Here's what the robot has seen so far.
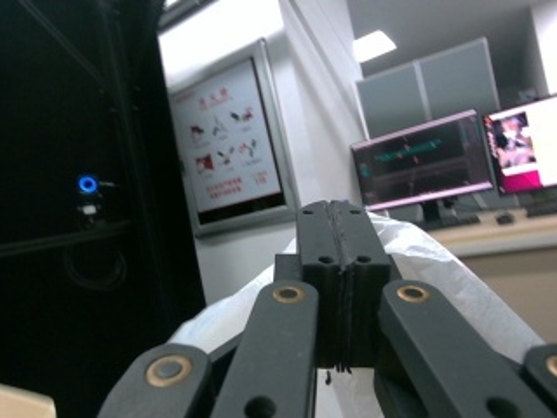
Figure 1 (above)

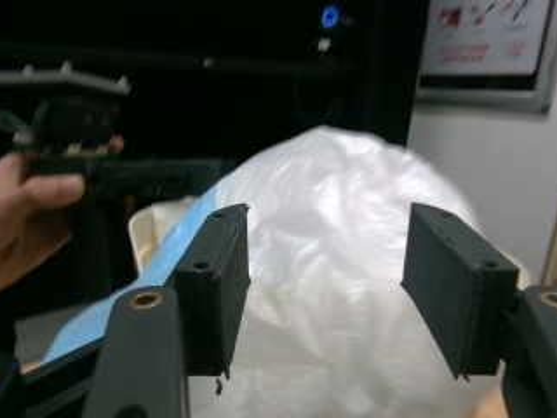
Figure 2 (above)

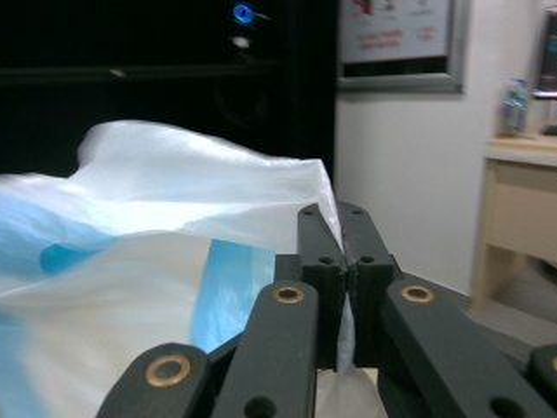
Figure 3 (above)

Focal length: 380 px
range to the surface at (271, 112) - 1.6 m.
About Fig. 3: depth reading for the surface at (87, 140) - 1.2 m.
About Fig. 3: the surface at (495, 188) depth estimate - 1.4 m.
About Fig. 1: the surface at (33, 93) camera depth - 1.4 m.
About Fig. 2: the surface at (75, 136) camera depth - 0.3 m.
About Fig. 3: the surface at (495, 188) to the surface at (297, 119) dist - 0.8 m.
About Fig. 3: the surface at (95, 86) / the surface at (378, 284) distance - 1.3 m.
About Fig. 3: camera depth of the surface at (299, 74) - 1.5 m.
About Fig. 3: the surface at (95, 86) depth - 1.2 m.
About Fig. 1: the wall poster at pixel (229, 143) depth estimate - 1.7 m.
